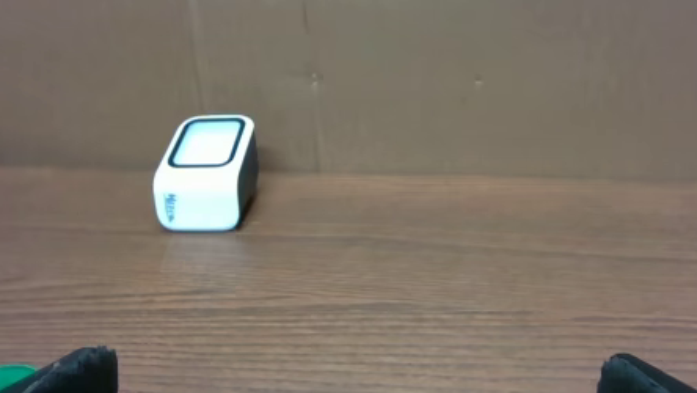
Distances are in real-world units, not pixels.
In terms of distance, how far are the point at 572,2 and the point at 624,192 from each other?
0.692 feet

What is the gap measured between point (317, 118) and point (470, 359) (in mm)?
365

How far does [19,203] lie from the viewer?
0.626m

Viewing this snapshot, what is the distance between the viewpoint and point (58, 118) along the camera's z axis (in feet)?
2.314

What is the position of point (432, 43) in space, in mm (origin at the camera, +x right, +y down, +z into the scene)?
(93, -169, 557)

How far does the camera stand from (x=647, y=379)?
7.9 centimetres

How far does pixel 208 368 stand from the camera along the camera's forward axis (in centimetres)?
35.5

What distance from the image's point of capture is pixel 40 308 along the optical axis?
43.0 cm

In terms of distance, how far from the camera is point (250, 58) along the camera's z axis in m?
0.610

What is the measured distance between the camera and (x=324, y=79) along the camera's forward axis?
600 millimetres

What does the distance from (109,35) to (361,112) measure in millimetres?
333

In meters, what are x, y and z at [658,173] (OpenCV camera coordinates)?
(0.349, -0.026, 0.564)

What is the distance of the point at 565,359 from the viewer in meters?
0.340

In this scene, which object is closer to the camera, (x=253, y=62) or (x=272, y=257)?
(x=272, y=257)

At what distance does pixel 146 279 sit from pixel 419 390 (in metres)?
0.267

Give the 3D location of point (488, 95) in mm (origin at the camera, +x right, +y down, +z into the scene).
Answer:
(158, -114, 568)

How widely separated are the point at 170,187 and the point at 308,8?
24.9 centimetres

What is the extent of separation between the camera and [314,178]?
0.640m

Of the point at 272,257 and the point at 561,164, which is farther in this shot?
the point at 561,164

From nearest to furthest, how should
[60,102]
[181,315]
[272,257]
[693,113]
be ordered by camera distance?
[181,315] < [272,257] < [693,113] < [60,102]

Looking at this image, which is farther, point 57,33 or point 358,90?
point 57,33

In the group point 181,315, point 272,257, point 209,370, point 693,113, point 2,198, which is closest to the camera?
point 209,370

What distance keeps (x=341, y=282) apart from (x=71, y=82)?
0.489m
